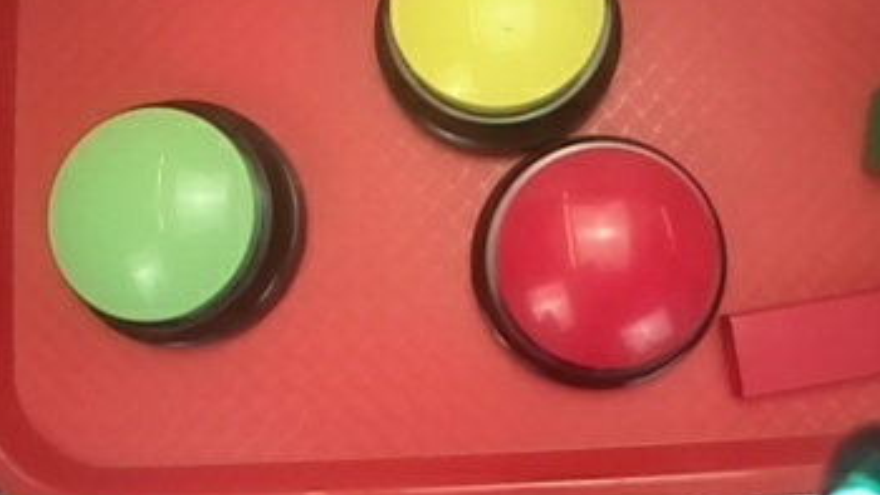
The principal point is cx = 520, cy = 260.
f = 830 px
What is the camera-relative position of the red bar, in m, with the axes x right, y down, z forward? (0.120, 0.025, 0.286)
